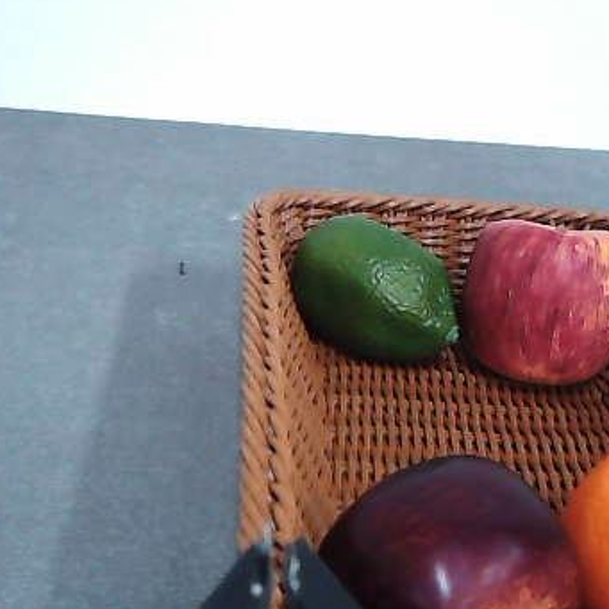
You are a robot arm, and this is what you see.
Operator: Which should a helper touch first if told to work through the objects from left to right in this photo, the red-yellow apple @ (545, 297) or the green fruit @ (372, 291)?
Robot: the green fruit
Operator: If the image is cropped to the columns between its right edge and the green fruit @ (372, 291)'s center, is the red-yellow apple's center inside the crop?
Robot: yes
